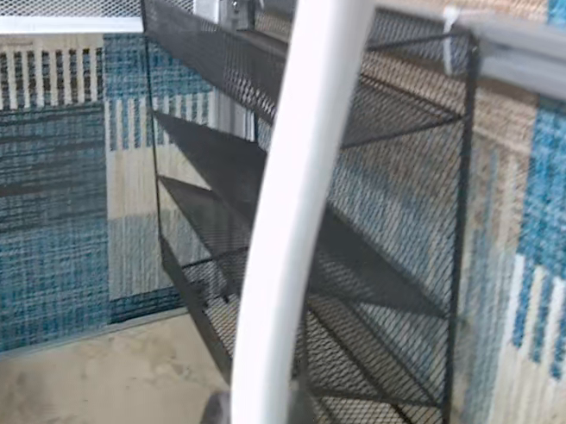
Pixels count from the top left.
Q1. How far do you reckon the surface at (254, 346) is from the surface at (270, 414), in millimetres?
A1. 9 mm.

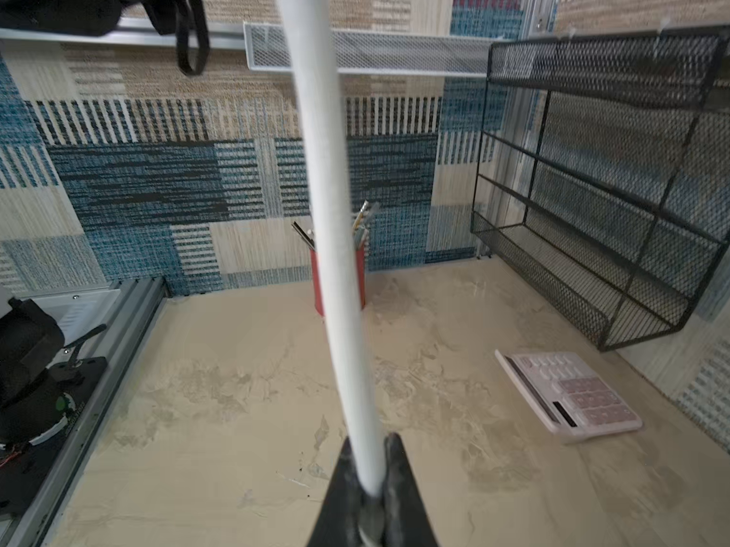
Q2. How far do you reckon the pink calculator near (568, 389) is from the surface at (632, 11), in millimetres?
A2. 477 mm.

